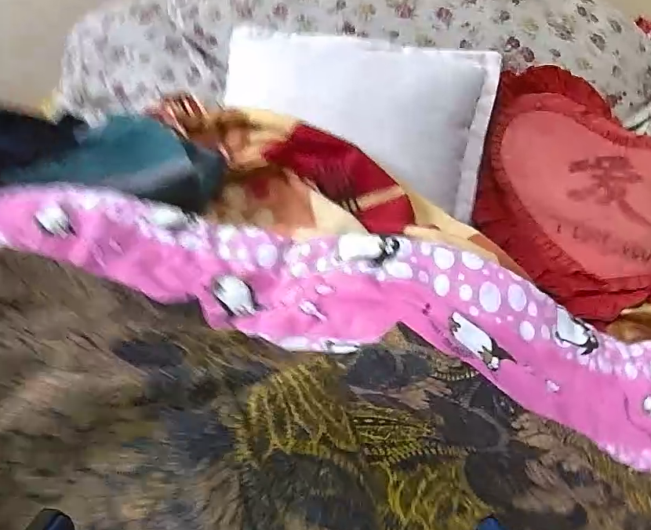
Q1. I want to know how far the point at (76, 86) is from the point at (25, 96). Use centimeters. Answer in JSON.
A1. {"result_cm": 61.8}

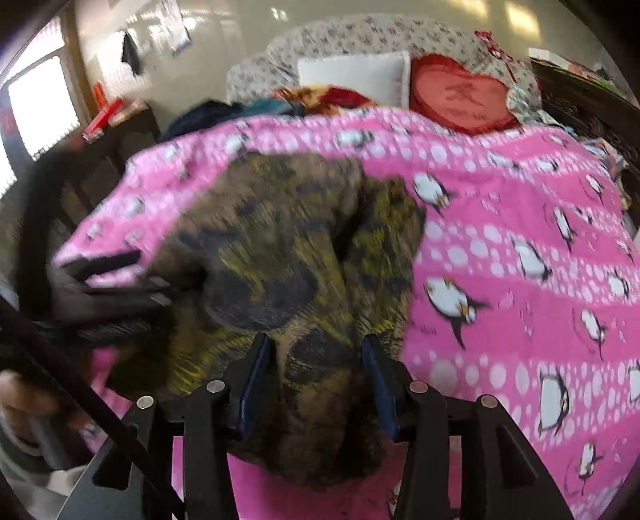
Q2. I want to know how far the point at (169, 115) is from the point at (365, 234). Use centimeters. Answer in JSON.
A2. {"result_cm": 196.7}

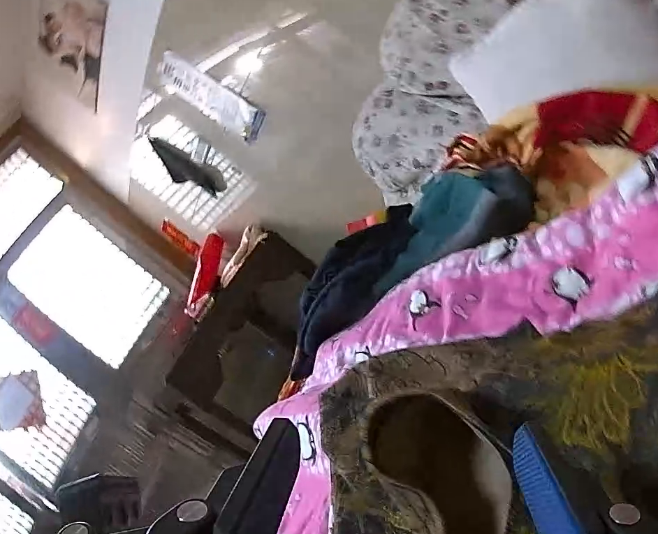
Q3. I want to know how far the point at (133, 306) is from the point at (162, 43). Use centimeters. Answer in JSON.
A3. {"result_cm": 156.7}

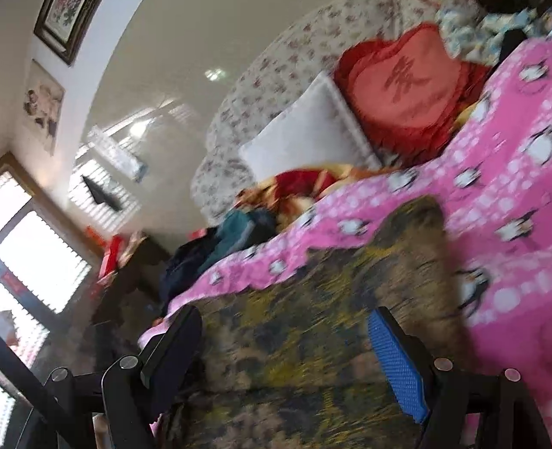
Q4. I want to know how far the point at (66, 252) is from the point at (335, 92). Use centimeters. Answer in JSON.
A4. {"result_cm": 275.0}

